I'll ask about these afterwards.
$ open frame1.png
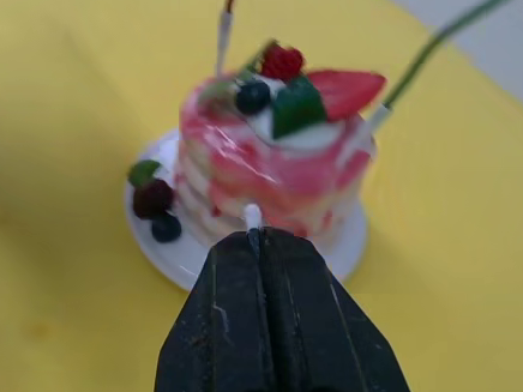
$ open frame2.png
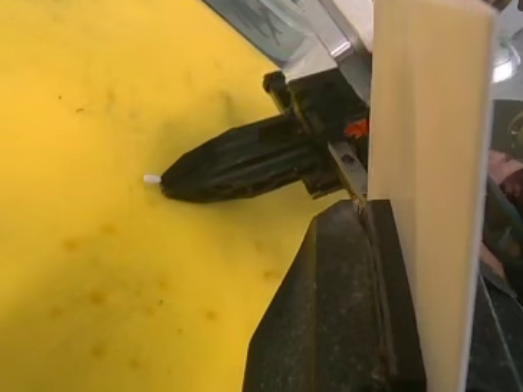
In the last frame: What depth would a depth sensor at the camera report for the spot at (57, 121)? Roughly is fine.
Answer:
I'd estimate 10 in.
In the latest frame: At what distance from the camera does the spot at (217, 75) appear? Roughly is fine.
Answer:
About 15 in.
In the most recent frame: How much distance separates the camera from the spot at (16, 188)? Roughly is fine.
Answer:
9 in or so.
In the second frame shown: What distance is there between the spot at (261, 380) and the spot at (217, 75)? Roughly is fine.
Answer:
approx 13 in
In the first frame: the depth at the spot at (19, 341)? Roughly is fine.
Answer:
Depth: 7 in.
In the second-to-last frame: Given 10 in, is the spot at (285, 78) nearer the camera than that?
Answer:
Yes
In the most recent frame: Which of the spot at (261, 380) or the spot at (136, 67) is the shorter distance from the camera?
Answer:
The spot at (261, 380) is nearer the lens.
